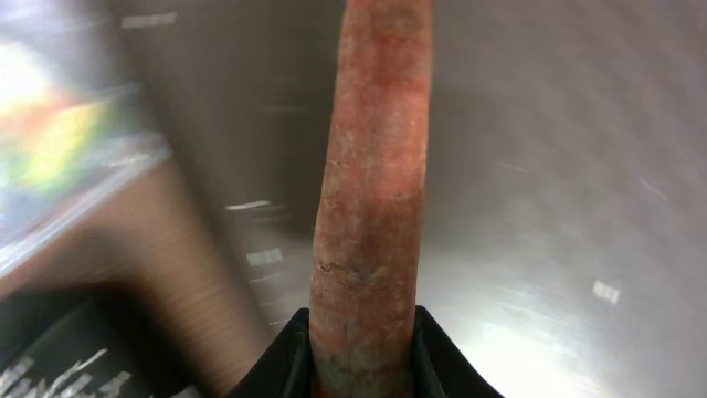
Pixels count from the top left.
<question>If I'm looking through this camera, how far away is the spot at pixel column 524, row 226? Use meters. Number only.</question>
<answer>0.161</answer>
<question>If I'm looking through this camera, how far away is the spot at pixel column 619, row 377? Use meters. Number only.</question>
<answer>0.156</answer>
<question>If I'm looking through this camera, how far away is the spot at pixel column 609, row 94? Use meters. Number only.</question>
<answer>0.154</answer>
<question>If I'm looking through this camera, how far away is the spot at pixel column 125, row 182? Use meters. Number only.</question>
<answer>0.193</answer>
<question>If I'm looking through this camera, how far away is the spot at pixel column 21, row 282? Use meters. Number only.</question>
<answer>0.206</answer>
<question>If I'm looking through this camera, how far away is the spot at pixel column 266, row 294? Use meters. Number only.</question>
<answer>0.181</answer>
